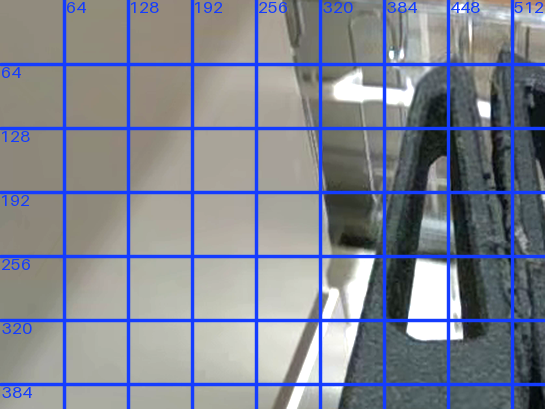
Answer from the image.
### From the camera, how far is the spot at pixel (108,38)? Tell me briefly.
Roughly 26.2 centimeters.

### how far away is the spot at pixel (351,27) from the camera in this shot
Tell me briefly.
Roughly 57.4 centimeters from the viewpoint.

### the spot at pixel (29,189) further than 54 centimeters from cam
nope

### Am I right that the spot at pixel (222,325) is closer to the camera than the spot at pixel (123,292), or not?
nope

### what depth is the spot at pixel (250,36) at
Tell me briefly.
Its depth is about 36.2 centimeters.

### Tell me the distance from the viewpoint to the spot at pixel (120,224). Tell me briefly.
Close to 29.1 centimeters.

